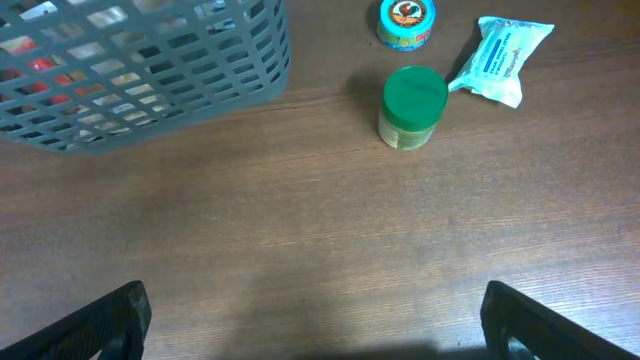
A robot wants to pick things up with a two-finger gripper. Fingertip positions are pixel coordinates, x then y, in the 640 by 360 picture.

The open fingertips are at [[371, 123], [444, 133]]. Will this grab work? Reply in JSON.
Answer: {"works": true}

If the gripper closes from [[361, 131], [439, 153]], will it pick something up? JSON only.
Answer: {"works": false, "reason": "slips"}

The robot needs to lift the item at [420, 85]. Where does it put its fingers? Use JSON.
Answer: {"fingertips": [[373, 98], [449, 118]]}

